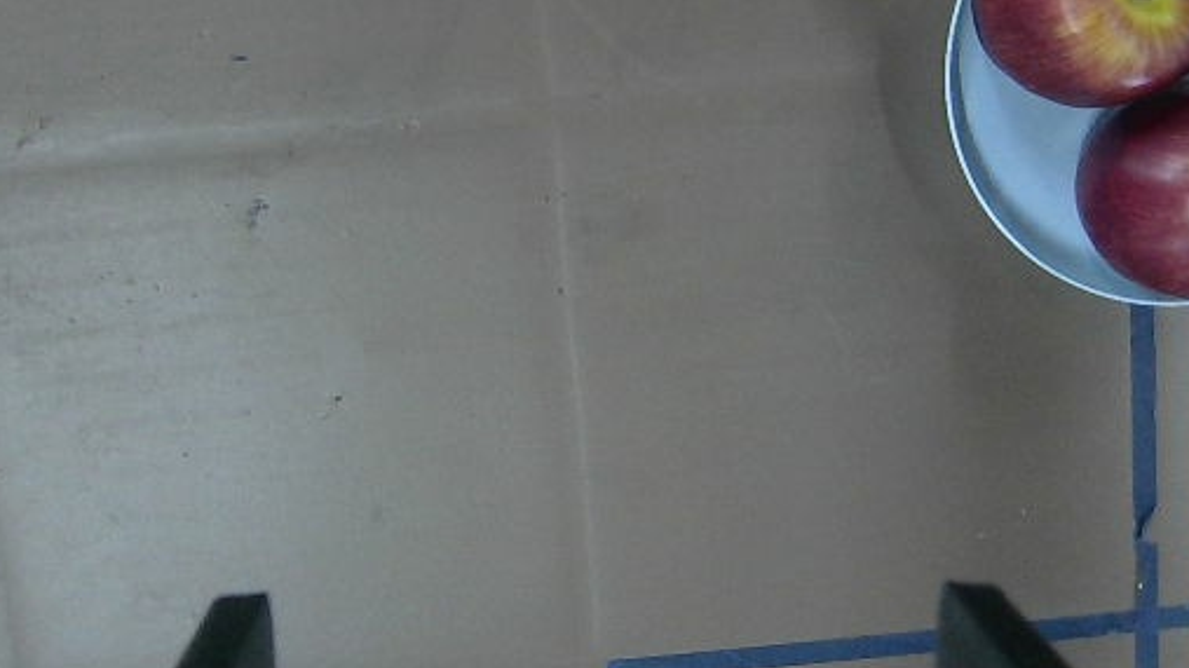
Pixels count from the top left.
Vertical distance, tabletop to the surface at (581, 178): 0 centimetres
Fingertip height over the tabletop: 28 centimetres
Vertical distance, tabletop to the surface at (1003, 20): 5 centimetres
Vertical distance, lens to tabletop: 43 centimetres
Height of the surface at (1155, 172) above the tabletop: 6 centimetres
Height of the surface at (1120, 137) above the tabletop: 4 centimetres
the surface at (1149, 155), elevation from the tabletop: 5 centimetres
